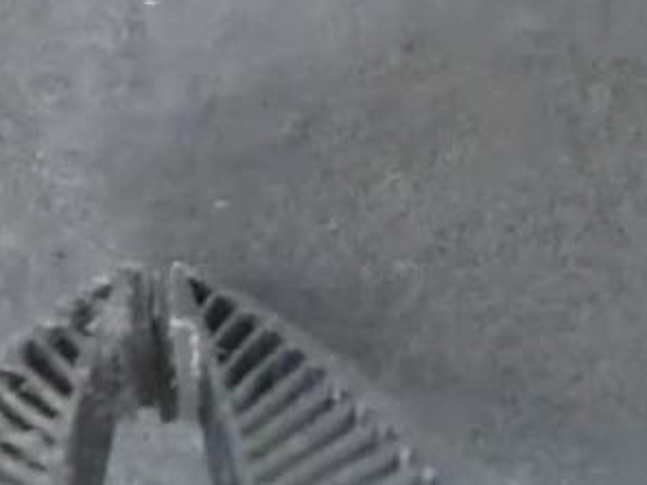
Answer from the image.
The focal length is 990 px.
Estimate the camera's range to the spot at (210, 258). Roughly 13.2 cm.
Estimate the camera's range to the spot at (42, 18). Roughly 12.6 cm.
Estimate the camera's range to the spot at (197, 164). Roughly 13.0 cm.
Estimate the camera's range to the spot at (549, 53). Roughly 13.2 cm.
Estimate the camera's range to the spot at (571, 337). Roughly 13.7 cm.
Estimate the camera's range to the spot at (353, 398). Roughly 10.2 cm.
